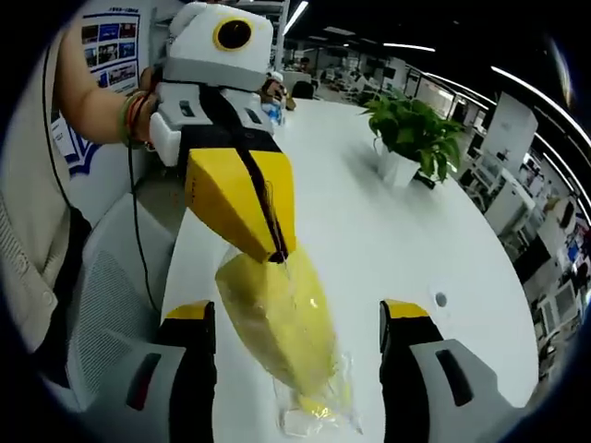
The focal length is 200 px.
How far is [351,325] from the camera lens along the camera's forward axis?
31.1cm

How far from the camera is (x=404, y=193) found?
0.625m

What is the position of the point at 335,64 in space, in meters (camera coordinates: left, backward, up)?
(-1.197, -4.514, 4.755)

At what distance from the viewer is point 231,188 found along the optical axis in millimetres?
66

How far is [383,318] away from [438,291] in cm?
42.9

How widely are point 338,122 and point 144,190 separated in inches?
78.94

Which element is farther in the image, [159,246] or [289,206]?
[159,246]

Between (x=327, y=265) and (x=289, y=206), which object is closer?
(x=289, y=206)

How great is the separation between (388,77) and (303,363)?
613.1 centimetres

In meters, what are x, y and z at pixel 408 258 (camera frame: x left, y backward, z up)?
(-0.282, -0.427, -0.101)

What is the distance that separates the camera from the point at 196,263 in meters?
0.363

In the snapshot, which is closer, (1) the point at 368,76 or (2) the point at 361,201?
(2) the point at 361,201

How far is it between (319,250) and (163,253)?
0.353 m

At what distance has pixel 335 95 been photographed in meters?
4.684

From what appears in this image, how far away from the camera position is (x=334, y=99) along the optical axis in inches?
177.23

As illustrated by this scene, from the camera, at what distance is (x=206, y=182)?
0.065m

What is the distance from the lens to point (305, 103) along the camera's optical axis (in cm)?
135.7
